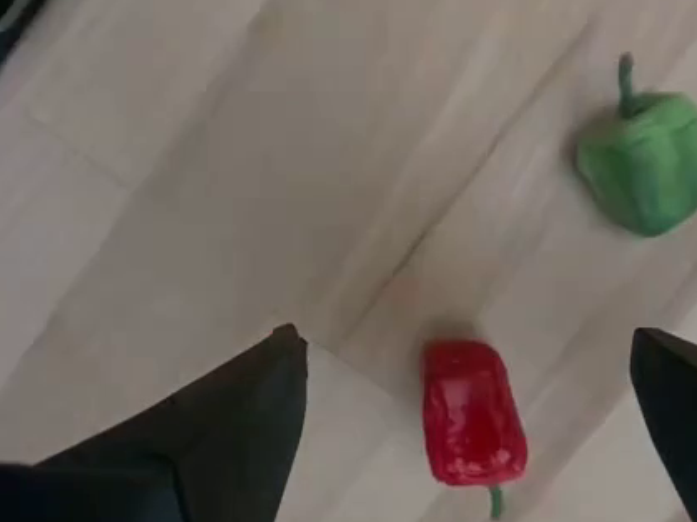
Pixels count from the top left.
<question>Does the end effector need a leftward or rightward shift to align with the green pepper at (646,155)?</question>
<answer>Right, I think.</answer>
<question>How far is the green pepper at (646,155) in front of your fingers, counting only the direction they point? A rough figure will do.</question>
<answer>3 cm or so.</answer>
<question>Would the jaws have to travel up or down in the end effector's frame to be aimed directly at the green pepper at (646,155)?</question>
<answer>The gripper should go up.</answer>
